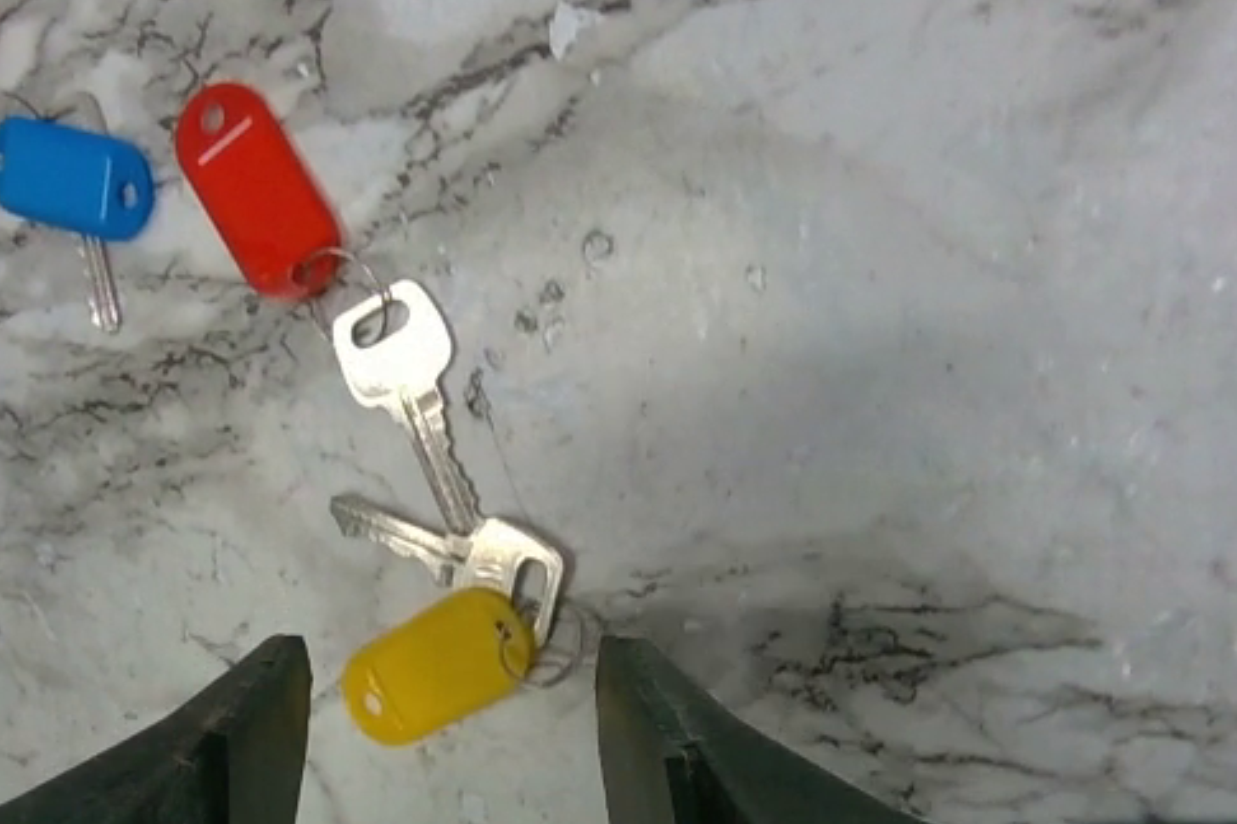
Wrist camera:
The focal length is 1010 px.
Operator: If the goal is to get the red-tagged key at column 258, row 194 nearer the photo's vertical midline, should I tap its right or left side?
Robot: left
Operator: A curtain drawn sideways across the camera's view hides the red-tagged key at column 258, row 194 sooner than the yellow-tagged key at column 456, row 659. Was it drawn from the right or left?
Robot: left
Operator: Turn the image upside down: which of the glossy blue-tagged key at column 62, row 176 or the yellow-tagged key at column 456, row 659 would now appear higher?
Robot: the yellow-tagged key
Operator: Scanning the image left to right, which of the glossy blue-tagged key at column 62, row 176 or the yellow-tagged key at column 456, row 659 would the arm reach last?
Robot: the yellow-tagged key
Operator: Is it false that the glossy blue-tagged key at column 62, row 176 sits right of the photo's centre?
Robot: yes
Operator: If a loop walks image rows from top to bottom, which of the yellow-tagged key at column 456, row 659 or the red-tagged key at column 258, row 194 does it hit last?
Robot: the yellow-tagged key
